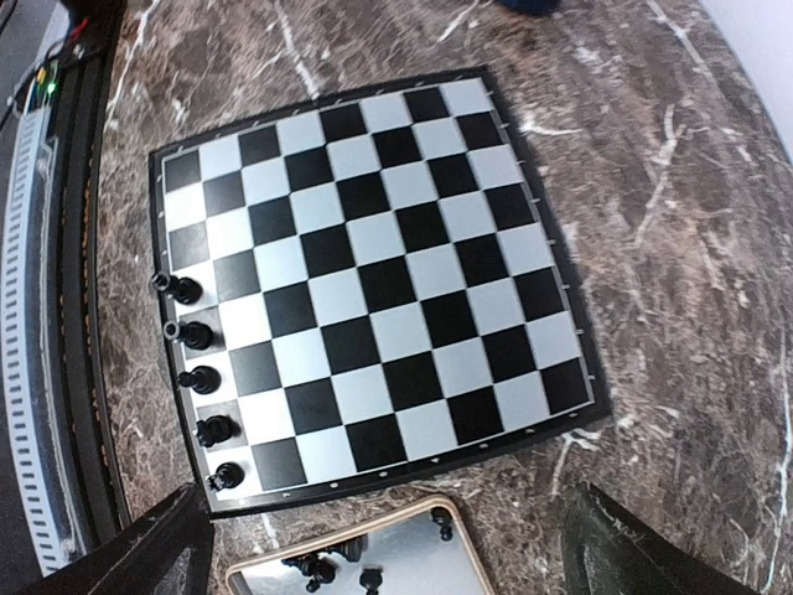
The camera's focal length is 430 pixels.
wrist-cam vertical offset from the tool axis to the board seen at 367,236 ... up: 0.006 m
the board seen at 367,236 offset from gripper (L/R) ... left: 0.013 m
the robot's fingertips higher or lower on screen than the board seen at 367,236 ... lower
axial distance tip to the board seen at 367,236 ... 0.203 m
